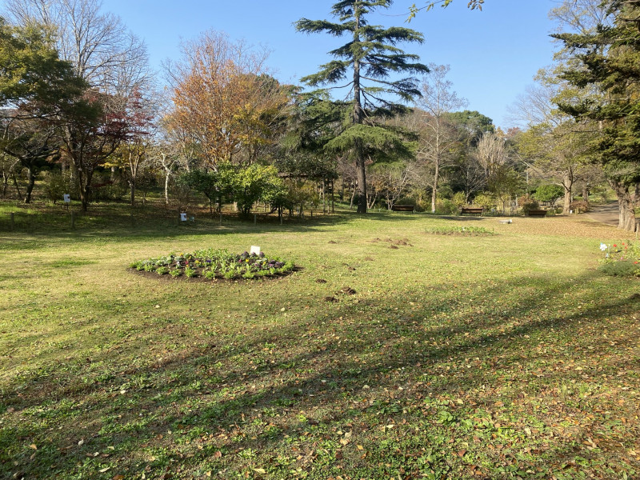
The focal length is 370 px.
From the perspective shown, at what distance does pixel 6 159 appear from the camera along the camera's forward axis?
16781 millimetres

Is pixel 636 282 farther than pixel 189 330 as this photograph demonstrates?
Yes

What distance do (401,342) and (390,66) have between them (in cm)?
2316

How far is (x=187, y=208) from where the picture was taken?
2041cm

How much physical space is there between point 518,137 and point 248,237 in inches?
941

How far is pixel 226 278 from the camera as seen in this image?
262 inches

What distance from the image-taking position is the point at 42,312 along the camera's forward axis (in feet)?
15.6

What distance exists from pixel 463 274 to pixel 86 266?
7668 millimetres

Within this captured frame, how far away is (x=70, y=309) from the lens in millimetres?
4926

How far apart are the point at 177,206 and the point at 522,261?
1775 centimetres

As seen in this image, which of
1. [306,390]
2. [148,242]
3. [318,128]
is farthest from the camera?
[318,128]

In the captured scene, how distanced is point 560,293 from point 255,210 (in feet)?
58.7

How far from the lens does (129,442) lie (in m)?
2.39

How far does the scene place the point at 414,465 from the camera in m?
2.22

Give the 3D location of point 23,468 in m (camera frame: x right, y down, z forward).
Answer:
(-1.72, 1.33, 2.16)

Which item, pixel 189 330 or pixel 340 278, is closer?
pixel 189 330

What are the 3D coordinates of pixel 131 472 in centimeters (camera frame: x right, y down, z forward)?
(-108, 134, 214)

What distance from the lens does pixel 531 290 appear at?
631cm

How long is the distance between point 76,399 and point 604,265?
31.4ft

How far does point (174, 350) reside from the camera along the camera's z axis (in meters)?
3.82

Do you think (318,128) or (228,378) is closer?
(228,378)

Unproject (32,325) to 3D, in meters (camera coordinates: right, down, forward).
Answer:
(-3.34, 0.99, 4.32)

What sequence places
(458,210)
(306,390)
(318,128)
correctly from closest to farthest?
(306,390) < (318,128) < (458,210)
